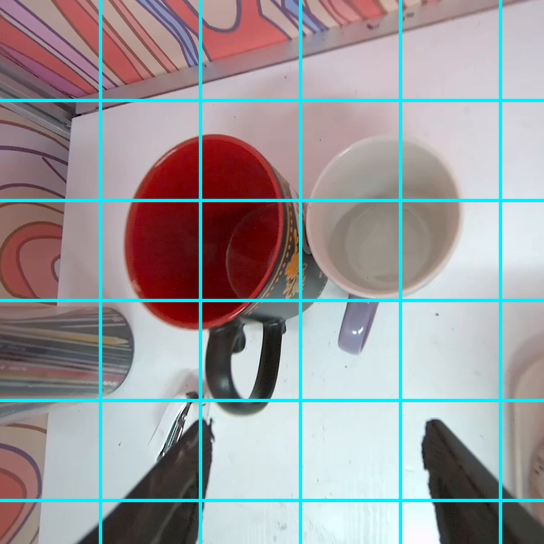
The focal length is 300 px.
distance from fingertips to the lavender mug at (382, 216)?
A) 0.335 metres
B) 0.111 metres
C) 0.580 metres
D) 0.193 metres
D
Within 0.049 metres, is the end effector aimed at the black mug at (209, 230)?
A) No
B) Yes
A
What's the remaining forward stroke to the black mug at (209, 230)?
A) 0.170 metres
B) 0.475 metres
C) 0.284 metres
A
